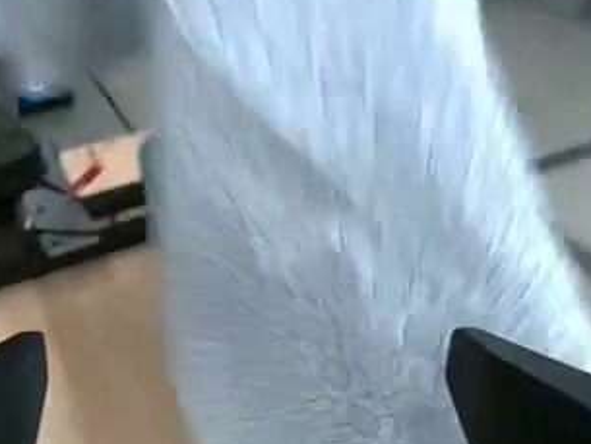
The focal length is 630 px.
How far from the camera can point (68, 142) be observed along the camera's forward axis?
2227 millimetres

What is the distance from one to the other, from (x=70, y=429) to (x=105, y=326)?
103mm

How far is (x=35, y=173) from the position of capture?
0.50 meters

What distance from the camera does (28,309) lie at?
54.0 cm

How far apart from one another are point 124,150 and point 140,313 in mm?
247

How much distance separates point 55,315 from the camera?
53.7 centimetres

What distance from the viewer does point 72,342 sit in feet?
1.69

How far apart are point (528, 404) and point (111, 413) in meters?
0.43

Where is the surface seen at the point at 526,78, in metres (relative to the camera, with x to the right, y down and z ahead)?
(0.900, -0.565, 2.697)

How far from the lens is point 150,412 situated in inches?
18.61

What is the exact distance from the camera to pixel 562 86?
2.65 metres

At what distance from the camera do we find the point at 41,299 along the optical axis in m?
0.55

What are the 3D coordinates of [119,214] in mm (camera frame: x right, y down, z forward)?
(-180, -8, 626)

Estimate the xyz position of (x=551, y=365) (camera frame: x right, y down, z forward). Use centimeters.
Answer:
(3.4, 2.0, 9.1)

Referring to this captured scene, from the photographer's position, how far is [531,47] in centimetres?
291.1
